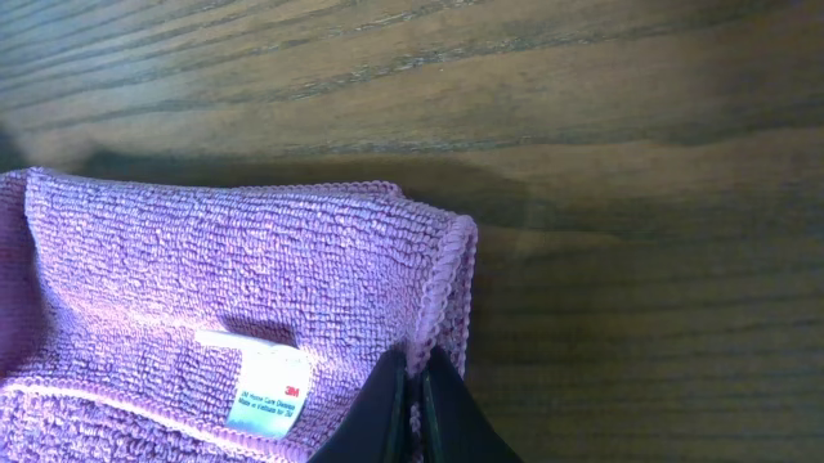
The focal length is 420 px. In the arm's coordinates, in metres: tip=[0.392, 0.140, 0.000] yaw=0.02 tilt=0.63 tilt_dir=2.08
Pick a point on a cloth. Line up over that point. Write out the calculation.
Cloth: pixel (325, 268)
Where the gripper would land: (421, 373)
Error right in the picture: about -0.018 m
Error up in the picture: about 0.025 m
Picture right, in the arm's axes = (cos(yaw), sin(yaw)) = (cos(0.02), sin(0.02)) = (1.000, 0.020)
Picture up, in the arm's axes = (-sin(yaw), cos(yaw)) = (-0.020, 1.000)
Move = error right * picture right + error up * picture up = -0.018 * (1.000, 0.020) + 0.025 * (-0.020, 1.000) = (-0.018, 0.025) m
Target = tip + move = (0.392, 0.140) + (-0.018, 0.025) = (0.374, 0.165) m
Length of the move = sqrt((-0.018)^2 + 0.025^2) = 0.031 m
Already lined up (within 0.02 m)? 0.031 >= 0.02, so no
